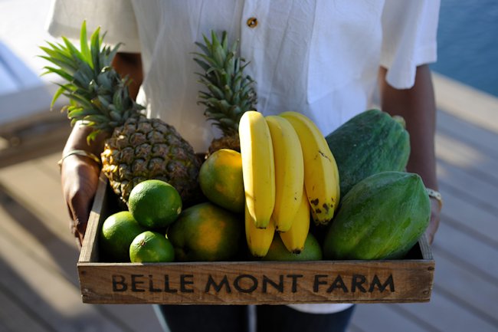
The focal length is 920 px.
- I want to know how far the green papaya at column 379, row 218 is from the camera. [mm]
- Approximately 1174 mm.
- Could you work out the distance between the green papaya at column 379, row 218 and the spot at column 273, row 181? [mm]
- Approximately 145 mm.
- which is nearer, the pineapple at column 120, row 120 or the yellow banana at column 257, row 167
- The yellow banana.
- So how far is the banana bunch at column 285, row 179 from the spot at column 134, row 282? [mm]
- Approximately 235 mm.
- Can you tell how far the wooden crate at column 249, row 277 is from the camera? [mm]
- Approximately 1172 mm.
